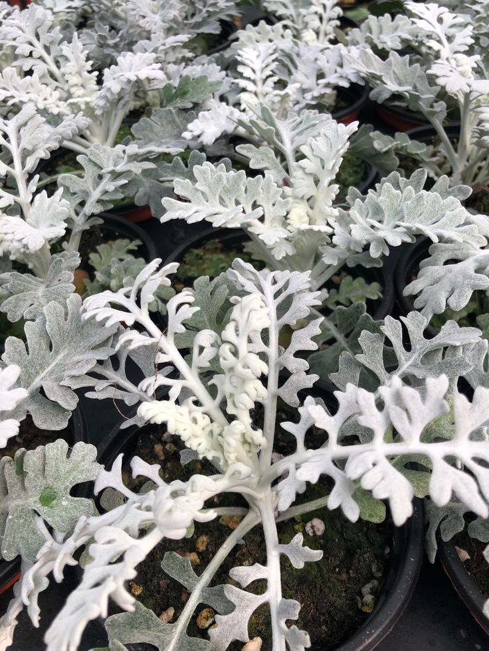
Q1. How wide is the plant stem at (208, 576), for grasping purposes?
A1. about 0.4 centimetres

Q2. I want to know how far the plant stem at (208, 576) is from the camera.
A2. about 24.0 centimetres

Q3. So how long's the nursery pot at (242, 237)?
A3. about 10.2 centimetres

